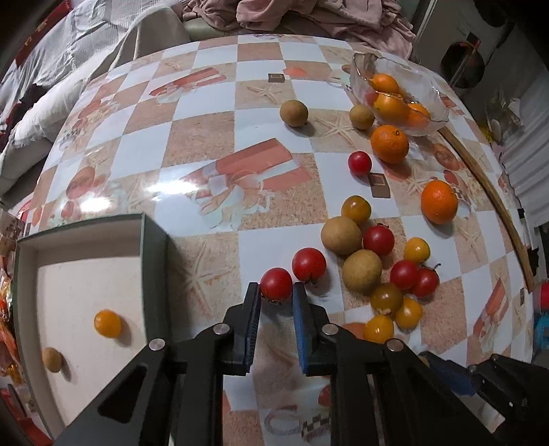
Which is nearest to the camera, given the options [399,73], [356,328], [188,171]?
[356,328]

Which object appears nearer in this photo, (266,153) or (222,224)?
(222,224)

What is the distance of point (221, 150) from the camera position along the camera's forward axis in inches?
6.43

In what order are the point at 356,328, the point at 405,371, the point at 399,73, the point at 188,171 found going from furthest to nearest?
the point at 399,73 → the point at 188,171 → the point at 356,328 → the point at 405,371

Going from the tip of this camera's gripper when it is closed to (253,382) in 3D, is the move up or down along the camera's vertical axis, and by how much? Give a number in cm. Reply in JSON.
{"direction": "down", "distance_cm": 6.1}

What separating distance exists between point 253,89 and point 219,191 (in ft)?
0.446

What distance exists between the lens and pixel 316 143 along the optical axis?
0.171 m

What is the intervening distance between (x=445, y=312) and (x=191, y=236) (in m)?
0.215

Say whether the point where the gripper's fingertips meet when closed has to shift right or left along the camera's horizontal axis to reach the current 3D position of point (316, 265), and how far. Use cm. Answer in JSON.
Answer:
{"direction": "right", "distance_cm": 2.4}

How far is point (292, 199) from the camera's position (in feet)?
0.500

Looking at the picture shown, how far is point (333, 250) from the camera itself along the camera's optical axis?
13.2 cm

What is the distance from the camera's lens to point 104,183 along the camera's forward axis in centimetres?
15.0

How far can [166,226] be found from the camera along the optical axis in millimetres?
141

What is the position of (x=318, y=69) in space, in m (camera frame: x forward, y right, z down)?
(0.218, 0.056, -0.223)

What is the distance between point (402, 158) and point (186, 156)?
0.618ft

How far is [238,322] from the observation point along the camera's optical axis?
83mm

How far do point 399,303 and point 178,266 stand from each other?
150mm

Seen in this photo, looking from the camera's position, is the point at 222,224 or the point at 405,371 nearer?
the point at 405,371

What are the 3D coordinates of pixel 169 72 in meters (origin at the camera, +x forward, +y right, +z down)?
(0.209, -0.155, -0.234)

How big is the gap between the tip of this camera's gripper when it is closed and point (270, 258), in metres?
0.021

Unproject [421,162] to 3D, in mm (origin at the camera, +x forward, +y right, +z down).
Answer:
(176, 152, -75)

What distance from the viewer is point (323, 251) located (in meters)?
0.142

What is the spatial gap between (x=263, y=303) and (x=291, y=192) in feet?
0.267

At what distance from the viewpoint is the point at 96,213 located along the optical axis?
14.0 cm

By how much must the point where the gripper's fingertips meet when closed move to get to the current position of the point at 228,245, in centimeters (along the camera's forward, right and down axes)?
(0.9, -3.2, -2.7)

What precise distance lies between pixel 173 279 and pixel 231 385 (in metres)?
0.081

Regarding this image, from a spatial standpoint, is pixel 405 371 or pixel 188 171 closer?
pixel 405 371
